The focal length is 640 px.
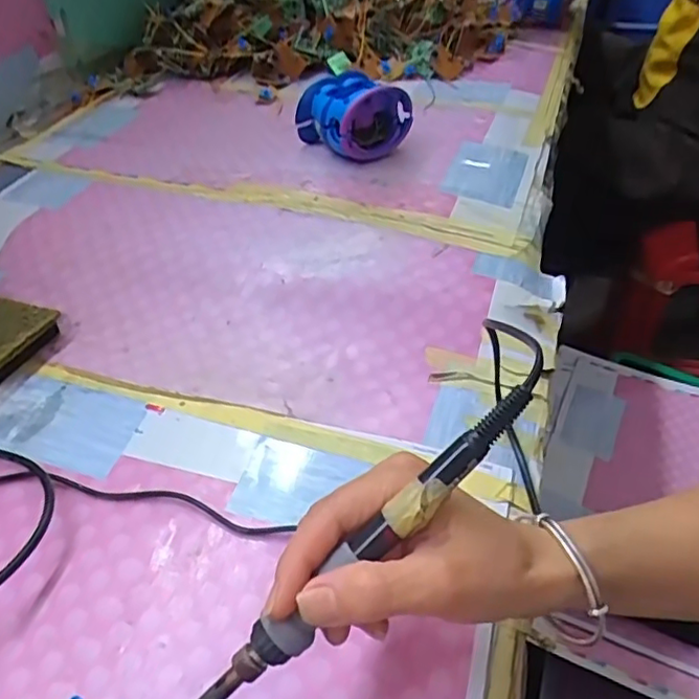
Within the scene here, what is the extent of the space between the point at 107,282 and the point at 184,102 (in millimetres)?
330

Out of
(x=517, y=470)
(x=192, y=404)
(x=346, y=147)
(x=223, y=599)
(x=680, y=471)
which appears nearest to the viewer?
(x=223, y=599)

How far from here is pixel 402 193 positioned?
0.587 metres

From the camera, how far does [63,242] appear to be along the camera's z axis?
0.553 metres

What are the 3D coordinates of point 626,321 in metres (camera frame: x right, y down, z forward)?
(0.576, -0.058, 1.335)

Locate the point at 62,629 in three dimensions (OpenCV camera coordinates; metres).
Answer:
(-0.151, 0.147, 0.336)

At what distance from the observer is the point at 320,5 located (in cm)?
77.0

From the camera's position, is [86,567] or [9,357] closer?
[86,567]

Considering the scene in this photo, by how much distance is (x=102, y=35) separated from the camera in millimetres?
783

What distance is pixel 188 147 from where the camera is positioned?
2.167ft

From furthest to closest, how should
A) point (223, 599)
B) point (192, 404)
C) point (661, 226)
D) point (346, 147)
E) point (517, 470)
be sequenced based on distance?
point (661, 226), point (346, 147), point (192, 404), point (517, 470), point (223, 599)

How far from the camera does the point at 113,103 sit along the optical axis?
0.755m

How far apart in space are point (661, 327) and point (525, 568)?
1.245 m

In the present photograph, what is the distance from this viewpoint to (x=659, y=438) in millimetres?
880

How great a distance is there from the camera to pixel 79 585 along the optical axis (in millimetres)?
351

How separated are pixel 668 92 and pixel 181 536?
0.963 m

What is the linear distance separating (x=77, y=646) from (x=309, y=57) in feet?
2.264

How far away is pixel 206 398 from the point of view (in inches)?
17.50

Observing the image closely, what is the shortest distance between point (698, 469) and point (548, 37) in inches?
23.65

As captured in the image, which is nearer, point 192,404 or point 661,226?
point 192,404

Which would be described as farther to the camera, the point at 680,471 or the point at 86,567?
the point at 680,471

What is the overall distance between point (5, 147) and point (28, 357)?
35.0cm

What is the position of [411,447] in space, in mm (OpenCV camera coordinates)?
(40, 63, 414)
